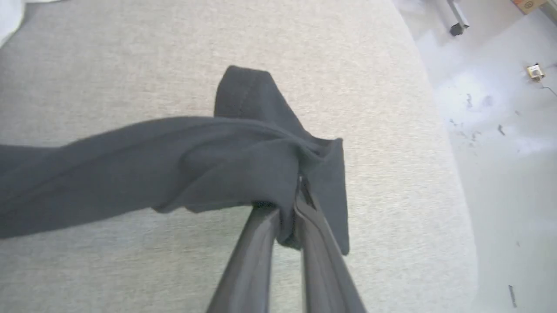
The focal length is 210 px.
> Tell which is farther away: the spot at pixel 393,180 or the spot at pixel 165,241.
the spot at pixel 393,180
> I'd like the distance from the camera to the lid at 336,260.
can't see any lid
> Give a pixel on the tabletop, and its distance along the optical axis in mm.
348,65, 244 mm
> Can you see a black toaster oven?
no
